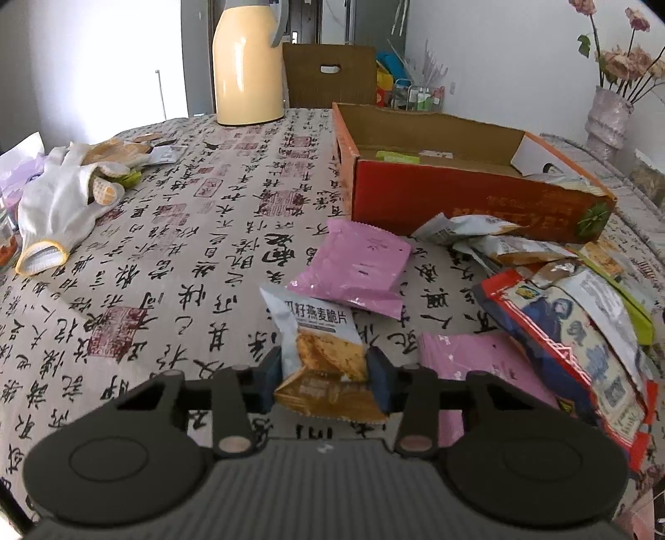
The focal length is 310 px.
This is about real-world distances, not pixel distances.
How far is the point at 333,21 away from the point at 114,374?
489.3 centimetres

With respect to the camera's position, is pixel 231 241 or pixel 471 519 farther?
pixel 231 241

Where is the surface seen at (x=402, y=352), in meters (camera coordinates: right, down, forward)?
(0.046, 0.044, 0.180)

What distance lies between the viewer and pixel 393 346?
0.18m

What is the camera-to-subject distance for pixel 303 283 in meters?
0.20

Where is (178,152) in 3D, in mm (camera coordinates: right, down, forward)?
(-233, -197, 419)

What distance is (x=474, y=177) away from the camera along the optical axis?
0.22m

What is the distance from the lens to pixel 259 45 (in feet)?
1.43

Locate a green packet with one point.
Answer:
(397, 157)

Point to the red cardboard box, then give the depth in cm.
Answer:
[457, 195], 23.6 cm

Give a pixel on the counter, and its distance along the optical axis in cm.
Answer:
(166, 266), 22.8 cm

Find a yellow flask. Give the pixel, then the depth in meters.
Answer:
(247, 71), 0.465 meters

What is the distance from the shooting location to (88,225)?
10.52 inches

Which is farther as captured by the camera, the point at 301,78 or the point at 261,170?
the point at 301,78

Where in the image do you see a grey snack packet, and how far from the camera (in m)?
(319, 327), 0.155 m

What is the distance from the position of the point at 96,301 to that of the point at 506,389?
0.870ft

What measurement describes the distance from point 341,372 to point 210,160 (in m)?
0.38

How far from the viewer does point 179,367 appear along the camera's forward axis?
0.533 ft

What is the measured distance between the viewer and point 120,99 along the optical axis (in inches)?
79.75

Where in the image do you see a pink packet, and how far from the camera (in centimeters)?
[358,266], 20.5 centimeters

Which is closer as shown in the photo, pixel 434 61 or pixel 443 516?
pixel 443 516

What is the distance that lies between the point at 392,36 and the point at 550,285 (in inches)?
125.33

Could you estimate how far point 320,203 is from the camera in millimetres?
305
